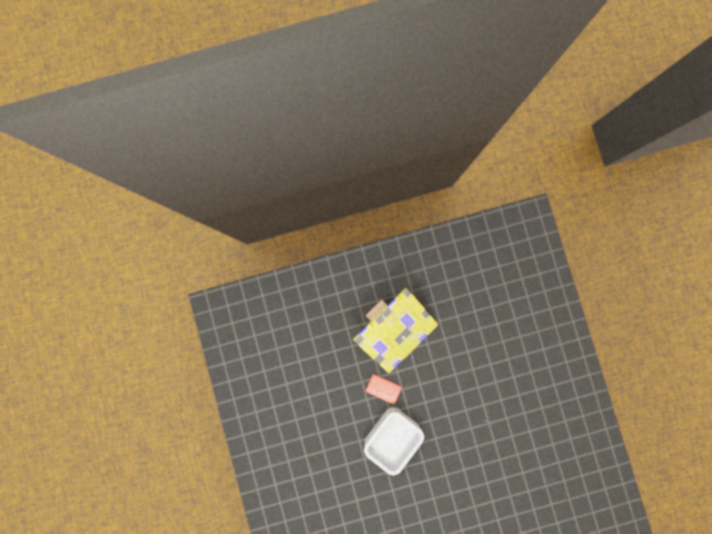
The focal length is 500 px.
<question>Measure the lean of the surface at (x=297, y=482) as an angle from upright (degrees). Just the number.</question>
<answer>90</answer>
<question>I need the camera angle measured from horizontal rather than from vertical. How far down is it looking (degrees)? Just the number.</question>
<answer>87</answer>
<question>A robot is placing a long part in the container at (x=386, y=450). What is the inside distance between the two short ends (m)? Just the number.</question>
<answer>0.10</answer>
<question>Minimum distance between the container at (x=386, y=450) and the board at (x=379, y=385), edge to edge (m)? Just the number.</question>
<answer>0.01</answer>
